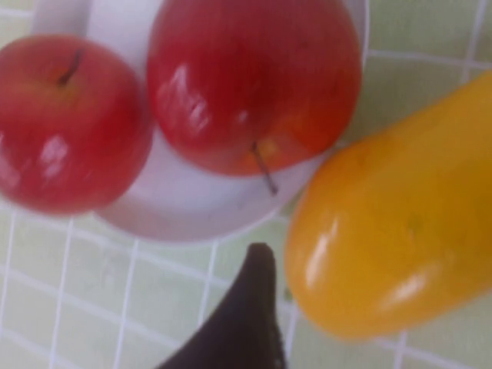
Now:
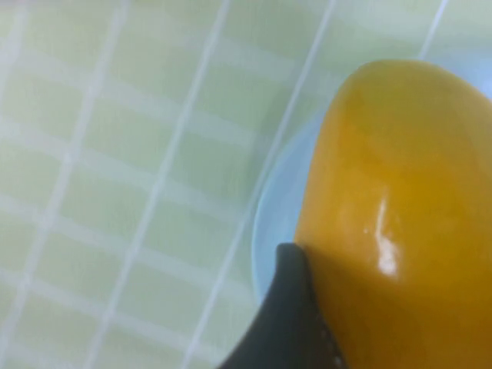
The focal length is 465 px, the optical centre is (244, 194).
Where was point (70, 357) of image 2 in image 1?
out of view
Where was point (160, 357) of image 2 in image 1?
out of view
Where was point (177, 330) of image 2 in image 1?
out of view
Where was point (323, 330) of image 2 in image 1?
on the gripper
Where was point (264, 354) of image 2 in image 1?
on the gripper
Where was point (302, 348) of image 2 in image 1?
on the gripper
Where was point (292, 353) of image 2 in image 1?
on the gripper
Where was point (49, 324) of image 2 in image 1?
out of view
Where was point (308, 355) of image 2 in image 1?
on the gripper
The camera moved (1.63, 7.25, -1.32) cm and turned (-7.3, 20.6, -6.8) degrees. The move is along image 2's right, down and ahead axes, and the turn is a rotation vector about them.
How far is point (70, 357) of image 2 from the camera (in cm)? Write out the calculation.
Same point in image 1: out of view, so can't triangulate
Depth by eye ≈ 26.6 cm
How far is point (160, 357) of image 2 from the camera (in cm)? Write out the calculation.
Same point in image 1: out of view, so can't triangulate
Depth by eye ≈ 26.1 cm
